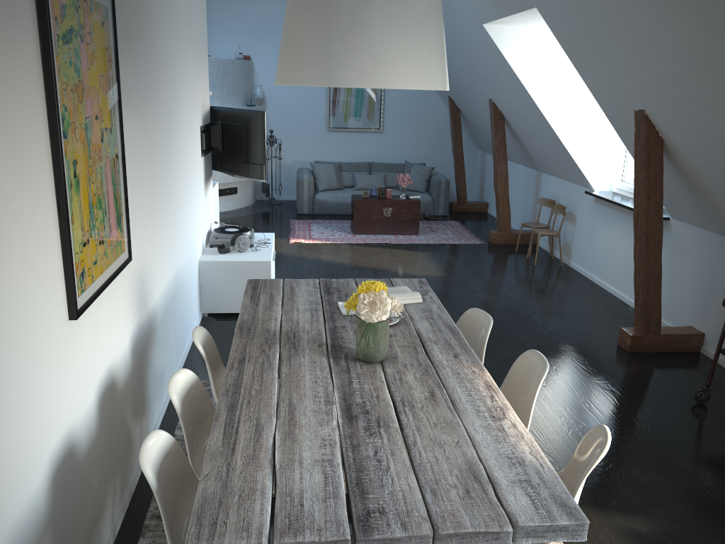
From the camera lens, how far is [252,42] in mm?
10291

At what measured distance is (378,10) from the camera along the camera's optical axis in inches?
85.2

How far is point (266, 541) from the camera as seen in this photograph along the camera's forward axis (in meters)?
1.69

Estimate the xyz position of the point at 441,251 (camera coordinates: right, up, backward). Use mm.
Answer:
(997, 264, -7933)

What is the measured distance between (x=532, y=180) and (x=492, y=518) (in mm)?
7359

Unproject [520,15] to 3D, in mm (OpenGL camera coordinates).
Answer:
(1352, 2192, -5363)

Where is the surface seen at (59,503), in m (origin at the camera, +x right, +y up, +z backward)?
(-1.03, -0.79, -2.14)

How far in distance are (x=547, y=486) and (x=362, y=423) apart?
2.22ft

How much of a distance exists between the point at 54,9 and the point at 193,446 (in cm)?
169

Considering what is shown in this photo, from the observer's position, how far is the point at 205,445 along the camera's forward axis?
270cm

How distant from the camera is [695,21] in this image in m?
3.26

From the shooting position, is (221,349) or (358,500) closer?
(358,500)

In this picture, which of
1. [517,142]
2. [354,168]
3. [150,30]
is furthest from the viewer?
[354,168]

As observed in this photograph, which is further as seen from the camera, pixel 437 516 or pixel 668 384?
pixel 668 384

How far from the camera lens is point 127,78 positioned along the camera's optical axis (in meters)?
3.02

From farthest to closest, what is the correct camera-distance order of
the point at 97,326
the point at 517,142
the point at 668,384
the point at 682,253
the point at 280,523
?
the point at 517,142, the point at 682,253, the point at 668,384, the point at 97,326, the point at 280,523

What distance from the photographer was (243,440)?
2147 millimetres

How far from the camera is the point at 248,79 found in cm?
1009

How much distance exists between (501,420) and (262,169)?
391 cm

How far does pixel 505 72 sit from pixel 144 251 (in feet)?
15.4

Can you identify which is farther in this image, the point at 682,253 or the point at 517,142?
the point at 517,142

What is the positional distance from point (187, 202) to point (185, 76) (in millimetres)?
930

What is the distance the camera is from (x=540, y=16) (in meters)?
5.41
